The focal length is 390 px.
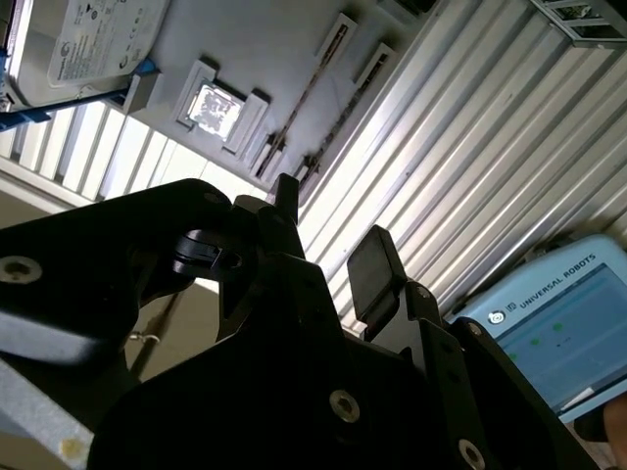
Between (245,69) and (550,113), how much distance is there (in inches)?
10.21

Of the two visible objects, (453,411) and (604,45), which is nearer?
(453,411)

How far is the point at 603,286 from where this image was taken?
0.369 m

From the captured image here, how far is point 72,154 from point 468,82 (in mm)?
354

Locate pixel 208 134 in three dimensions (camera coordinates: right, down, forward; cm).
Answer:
(-8.9, -8.5, 33.1)

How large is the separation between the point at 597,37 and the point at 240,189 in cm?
30.2

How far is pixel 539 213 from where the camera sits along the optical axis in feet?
1.221

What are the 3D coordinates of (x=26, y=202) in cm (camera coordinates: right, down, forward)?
(-28.2, -3.2, 37.9)

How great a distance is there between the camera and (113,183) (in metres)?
0.365

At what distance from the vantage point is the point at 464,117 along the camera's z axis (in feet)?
1.087

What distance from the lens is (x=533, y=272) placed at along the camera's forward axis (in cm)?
36.3

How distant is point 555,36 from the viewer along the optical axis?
30.1 cm

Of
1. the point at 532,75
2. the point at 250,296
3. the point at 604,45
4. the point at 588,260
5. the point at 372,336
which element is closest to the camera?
the point at 250,296

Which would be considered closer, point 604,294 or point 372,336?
point 372,336

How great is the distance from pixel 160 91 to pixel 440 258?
0.999 feet

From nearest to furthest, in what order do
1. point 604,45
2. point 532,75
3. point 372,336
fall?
point 372,336
point 604,45
point 532,75

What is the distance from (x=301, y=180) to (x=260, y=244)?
0.788 ft

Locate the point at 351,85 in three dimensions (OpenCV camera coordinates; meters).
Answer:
(0.031, -0.121, 0.314)

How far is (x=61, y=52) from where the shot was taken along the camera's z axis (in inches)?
7.91

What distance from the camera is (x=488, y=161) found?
34.9cm

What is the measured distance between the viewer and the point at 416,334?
0.095m

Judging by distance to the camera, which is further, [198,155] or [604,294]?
[604,294]

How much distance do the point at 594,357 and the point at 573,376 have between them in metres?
0.032
